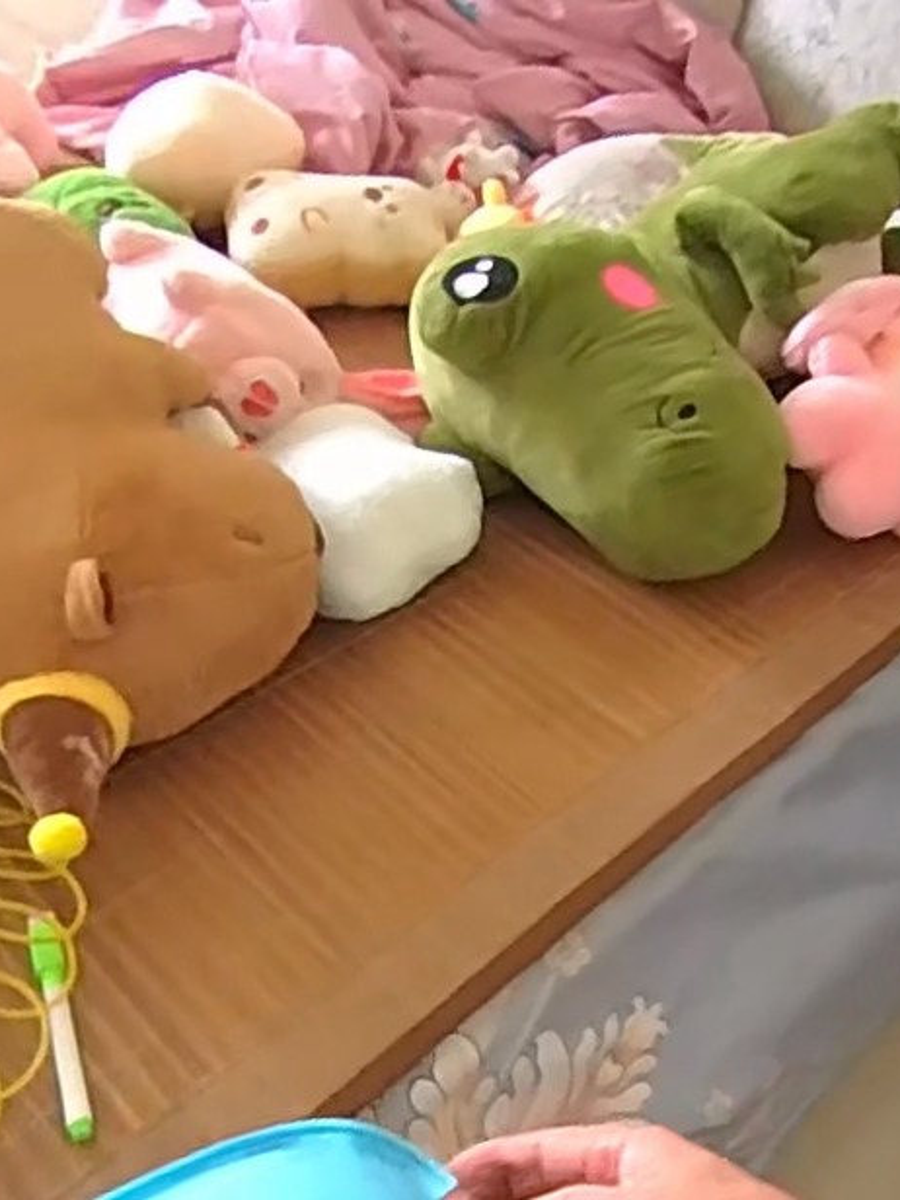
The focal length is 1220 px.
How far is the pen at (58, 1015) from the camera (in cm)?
53.3
